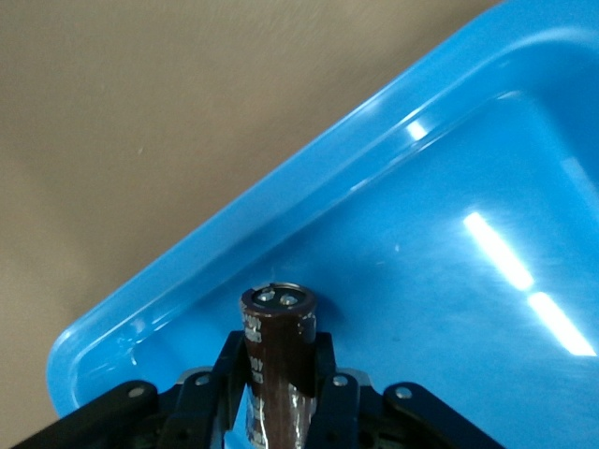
- So how far away from us is the dark capacitor at (278, 360) in this picture?
- I'd say 5.2 in.
- What's the depth to the spot at (65, 228)?
- The depth is 7.1 in.
- camera distance: the spot at (258, 347) less than the spot at (111, 371)?
- Yes.
